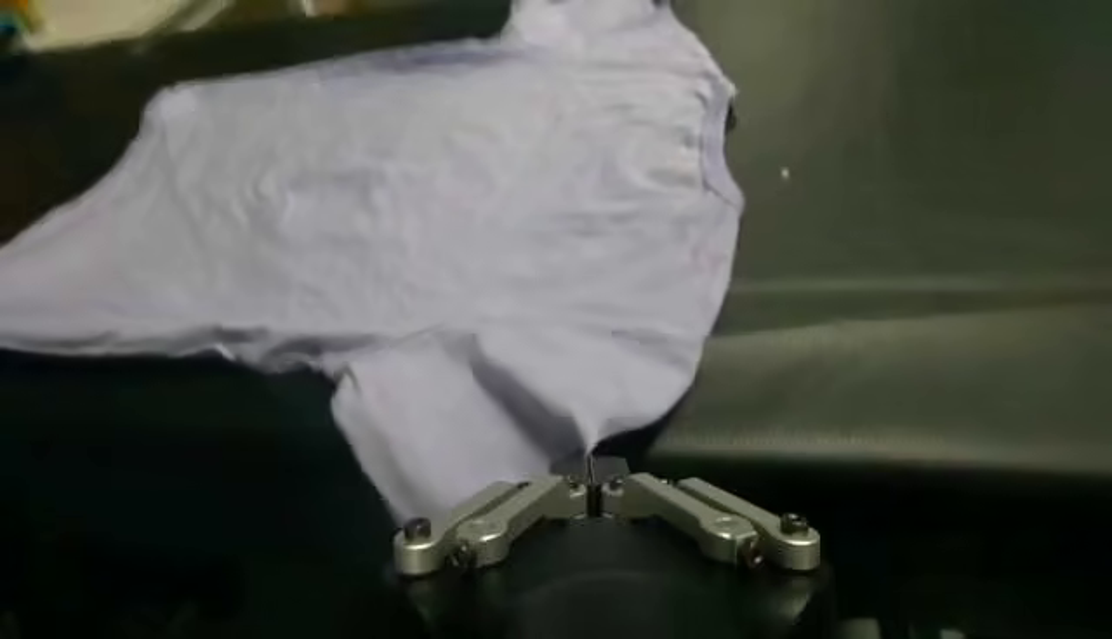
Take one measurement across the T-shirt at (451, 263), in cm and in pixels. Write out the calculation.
True size ≈ 44.4 cm
Opposite edges: (86, 355), (739, 192)
Apparent size = √((739 - 86)² + (355 - 192)²) = 673 px
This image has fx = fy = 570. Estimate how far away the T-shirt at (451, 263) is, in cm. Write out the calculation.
Depth = focal length · true size / apparent size = 570 · 44.4 / 673 = 37.6 cm
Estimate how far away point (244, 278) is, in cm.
39.6
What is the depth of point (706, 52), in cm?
48.5
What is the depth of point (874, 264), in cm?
32.5
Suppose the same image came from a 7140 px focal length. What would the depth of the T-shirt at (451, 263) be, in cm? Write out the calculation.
Depth = focal length · true size / apparent size = 7140 · 44.4 / 673 = 471.0 cm
